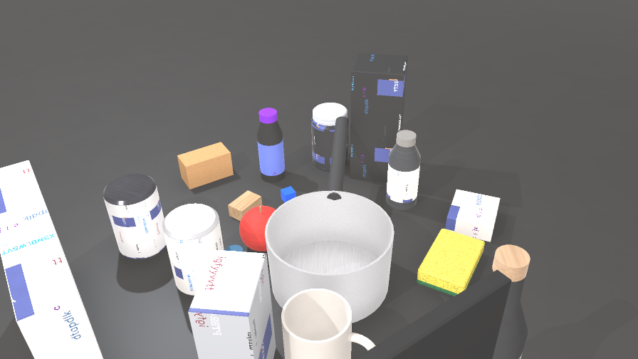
3D dist the sponge @ <451, 262> to the block @ <243, 204>: 13.3 inches
3D dist the can @ <191, 243> to the jar @ <325, 132>: 13.6 inches
3D dist point <341, 101> to point <55, 149>: 23.1 inches
3D dist point <310, 343> to point <309, 226>: 10.7 inches
3D dist point <448, 173> to point <374, 218>: 10.5 inches
camera range to the sponge @ <451, 262>: 31.3 inches
